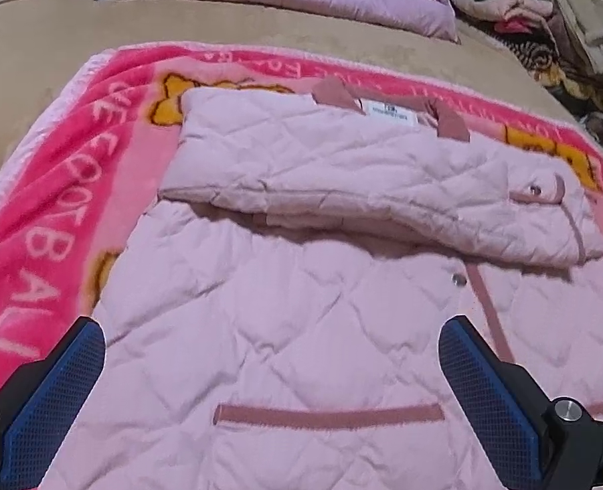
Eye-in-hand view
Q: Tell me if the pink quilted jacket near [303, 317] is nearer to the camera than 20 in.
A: Yes
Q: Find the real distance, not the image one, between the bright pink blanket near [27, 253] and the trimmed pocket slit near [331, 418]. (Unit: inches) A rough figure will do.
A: Around 10 in, point to point.
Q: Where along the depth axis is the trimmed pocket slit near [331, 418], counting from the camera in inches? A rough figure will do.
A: Roughly 9 in from the viewpoint.
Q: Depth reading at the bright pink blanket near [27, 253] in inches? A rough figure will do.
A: I'd estimate 11 in.
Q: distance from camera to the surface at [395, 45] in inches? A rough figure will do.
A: Estimated at 40 in.
